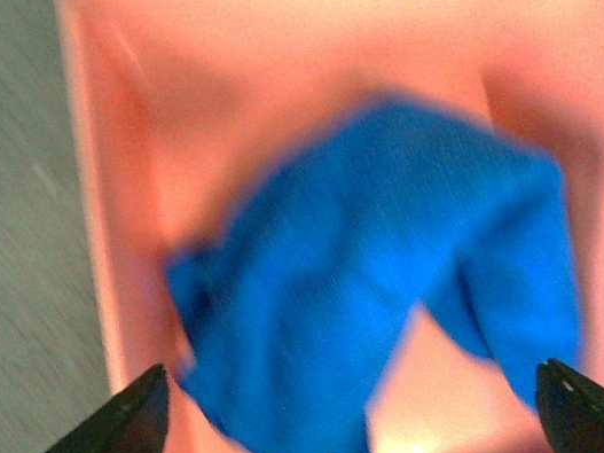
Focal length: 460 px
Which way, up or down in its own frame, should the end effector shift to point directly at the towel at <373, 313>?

Down

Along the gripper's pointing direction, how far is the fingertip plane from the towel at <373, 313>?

9.8 centimetres

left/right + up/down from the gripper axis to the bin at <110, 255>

9.0 centimetres to the left and 2.0 centimetres down

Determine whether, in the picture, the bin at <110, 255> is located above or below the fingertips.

Above

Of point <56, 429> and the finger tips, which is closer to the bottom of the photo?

Point <56, 429>

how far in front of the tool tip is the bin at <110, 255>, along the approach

9.4 centimetres

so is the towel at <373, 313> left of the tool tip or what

No

